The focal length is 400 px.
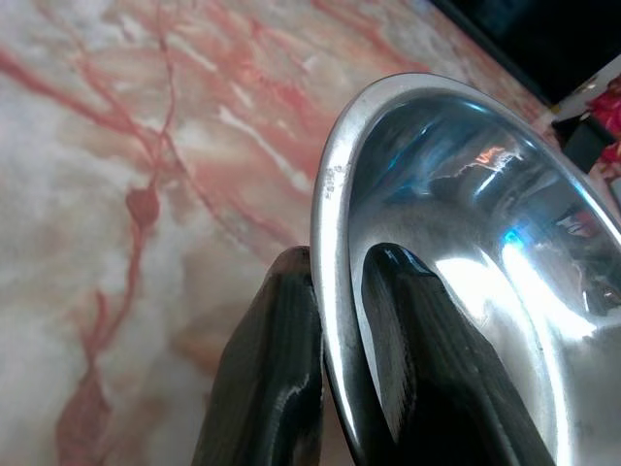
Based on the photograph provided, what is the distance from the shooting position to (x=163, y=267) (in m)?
0.156

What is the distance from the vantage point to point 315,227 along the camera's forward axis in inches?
3.14

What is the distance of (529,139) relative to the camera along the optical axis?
0.531 feet

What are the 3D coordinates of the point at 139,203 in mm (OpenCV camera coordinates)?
(-74, -12, 167)

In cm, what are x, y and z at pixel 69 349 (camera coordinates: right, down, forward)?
(-7.7, 3.7, 12.3)

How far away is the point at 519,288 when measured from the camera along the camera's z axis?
0.589 ft

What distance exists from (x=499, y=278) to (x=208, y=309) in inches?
5.02

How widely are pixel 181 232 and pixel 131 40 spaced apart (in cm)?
12.9

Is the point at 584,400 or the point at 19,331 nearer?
the point at 19,331

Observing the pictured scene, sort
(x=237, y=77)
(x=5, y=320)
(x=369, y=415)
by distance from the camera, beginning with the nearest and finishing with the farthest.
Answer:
(x=369, y=415)
(x=5, y=320)
(x=237, y=77)

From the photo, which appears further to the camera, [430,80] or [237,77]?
[237,77]

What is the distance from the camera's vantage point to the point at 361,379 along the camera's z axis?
0.068 metres

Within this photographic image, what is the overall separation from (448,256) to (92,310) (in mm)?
138

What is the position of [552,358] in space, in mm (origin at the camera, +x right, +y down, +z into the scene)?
(103, 55, 170)

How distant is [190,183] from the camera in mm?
187

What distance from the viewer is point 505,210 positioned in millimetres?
177

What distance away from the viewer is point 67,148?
16.4 cm

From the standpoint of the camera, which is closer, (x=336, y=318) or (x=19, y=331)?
(x=336, y=318)

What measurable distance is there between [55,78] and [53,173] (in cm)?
5.7

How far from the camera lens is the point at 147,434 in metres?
0.121

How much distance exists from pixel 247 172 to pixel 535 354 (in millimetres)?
162

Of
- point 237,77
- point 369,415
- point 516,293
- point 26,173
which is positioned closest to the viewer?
point 369,415
